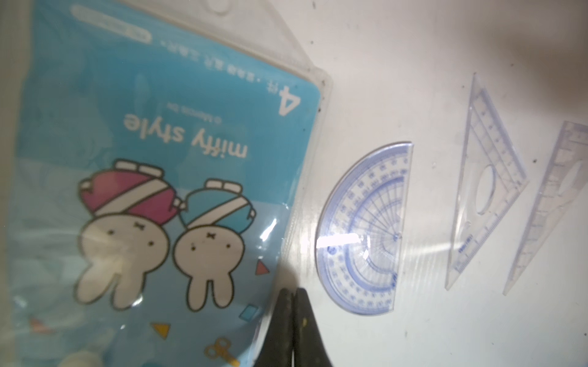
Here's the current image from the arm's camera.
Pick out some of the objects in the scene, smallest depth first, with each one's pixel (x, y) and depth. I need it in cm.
1. blue plastic pouch: [158, 163], 6.4 cm
2. clear plastic protractor: [359, 235], 10.2 cm

